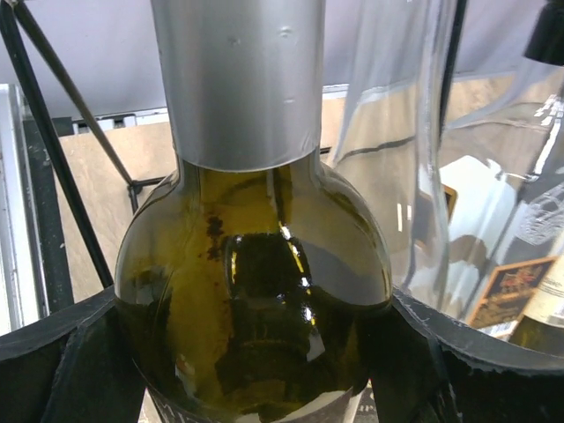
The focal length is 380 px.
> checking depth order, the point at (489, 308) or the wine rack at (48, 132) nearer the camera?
Pretty sure it's the wine rack at (48, 132).
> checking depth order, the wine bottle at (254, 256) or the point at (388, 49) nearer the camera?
Pretty sure it's the wine bottle at (254, 256).
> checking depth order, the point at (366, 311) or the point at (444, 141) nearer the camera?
Pretty sure it's the point at (366, 311).
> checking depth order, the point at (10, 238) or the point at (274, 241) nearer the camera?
Pretty sure it's the point at (274, 241).
